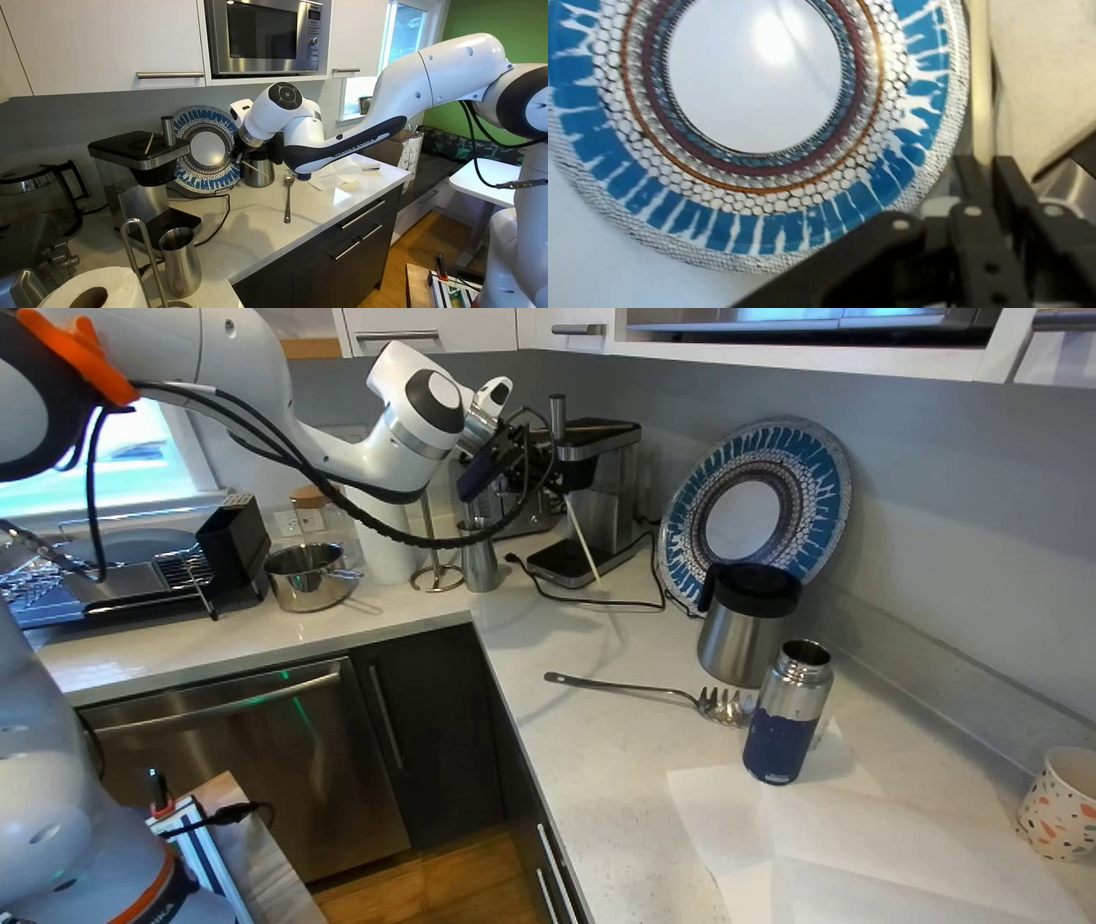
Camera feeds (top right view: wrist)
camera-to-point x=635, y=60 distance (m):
0.518
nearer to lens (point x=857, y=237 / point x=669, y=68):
point x=857, y=237
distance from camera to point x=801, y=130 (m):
0.532
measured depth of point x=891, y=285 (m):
0.121
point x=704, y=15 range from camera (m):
0.507
